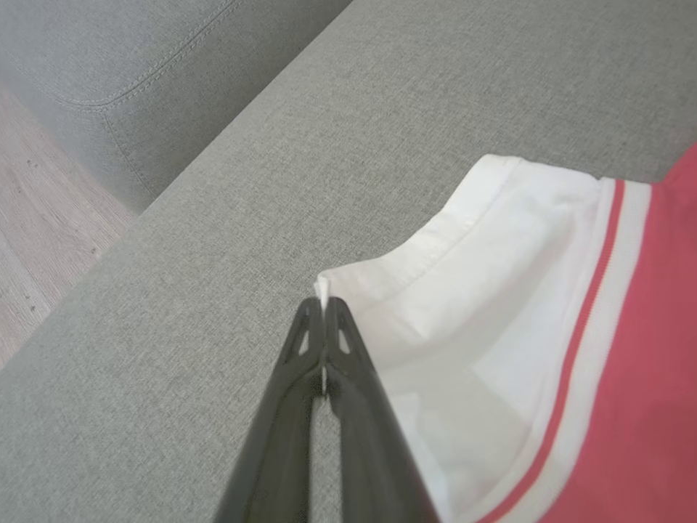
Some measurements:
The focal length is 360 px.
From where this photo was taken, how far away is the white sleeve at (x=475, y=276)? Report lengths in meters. I'd estimate 0.145 m.
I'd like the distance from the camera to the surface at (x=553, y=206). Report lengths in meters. 0.151 m or so.
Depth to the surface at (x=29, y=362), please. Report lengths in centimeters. Maybe 19.7 cm.
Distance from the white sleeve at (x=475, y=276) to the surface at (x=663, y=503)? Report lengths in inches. Best guess: 3.7 in.
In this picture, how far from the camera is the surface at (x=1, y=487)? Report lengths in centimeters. 15.8 cm.
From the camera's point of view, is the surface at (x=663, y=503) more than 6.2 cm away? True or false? true
